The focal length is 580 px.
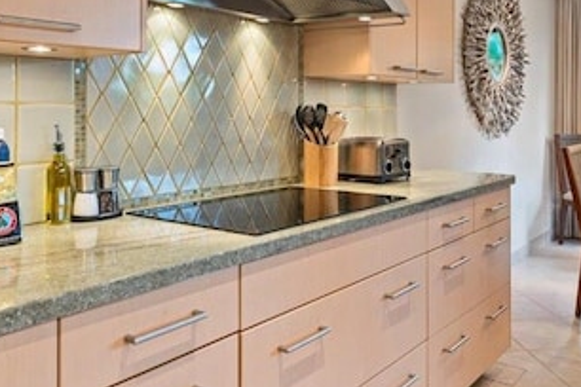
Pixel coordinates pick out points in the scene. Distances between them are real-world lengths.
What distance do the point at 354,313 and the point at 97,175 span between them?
2.61 feet

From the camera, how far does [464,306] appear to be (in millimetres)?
2194

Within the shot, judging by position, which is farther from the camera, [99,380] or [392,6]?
[392,6]

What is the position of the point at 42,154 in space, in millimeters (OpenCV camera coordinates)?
(-663, -113, 1617)

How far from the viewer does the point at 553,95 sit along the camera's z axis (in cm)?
527

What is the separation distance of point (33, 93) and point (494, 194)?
1.74m

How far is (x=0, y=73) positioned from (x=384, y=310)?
124cm

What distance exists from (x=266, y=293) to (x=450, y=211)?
951mm

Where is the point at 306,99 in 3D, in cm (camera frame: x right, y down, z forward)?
(7, -41, 245)

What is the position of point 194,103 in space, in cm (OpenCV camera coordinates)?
(-32, -31, 196)

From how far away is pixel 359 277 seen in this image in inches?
64.9

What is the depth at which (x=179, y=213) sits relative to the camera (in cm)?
170

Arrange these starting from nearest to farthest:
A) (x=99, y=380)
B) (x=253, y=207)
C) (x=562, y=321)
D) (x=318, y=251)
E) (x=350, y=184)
(x=99, y=380)
(x=318, y=251)
(x=253, y=207)
(x=350, y=184)
(x=562, y=321)

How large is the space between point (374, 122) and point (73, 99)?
1.65 metres

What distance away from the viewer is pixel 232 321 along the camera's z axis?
130 centimetres

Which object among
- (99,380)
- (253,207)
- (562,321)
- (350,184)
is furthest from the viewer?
(562,321)

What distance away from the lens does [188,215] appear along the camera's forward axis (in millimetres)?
1670

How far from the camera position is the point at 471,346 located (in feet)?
7.50

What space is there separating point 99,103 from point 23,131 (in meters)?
0.22

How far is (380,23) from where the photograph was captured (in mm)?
2219

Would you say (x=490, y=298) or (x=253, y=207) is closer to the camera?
(x=253, y=207)

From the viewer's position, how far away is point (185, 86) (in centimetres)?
192
